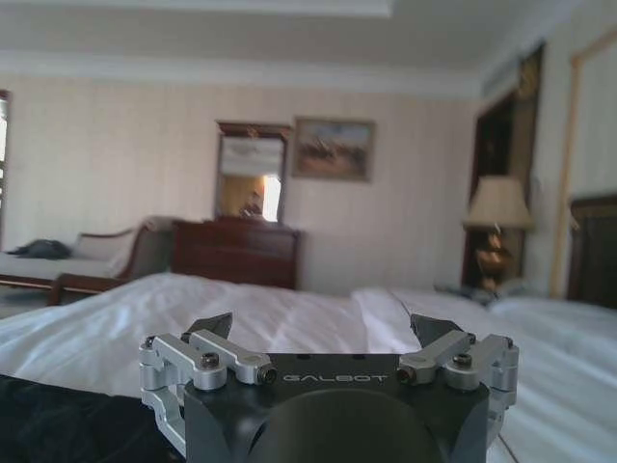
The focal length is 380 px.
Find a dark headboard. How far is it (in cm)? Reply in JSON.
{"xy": [236, 251], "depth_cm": 333.6}
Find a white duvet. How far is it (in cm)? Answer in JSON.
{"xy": [78, 346], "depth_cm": 85.2}
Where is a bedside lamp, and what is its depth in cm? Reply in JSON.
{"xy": [497, 207], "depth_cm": 227.5}
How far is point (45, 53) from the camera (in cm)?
386.1
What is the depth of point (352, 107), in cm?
369.3
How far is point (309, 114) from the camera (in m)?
3.727
